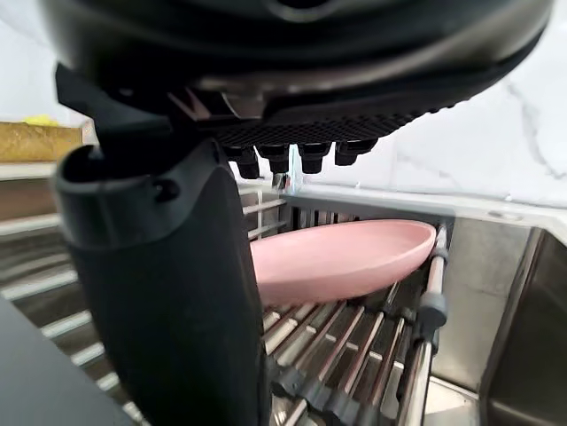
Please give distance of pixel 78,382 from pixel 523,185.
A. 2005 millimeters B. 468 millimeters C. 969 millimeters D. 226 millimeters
B
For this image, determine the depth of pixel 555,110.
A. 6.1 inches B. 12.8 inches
B
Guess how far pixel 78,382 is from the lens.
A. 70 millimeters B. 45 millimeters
A
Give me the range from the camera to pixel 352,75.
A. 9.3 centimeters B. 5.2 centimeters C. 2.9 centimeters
B
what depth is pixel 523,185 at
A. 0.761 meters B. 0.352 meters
B
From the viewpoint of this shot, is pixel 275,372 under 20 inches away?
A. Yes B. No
A
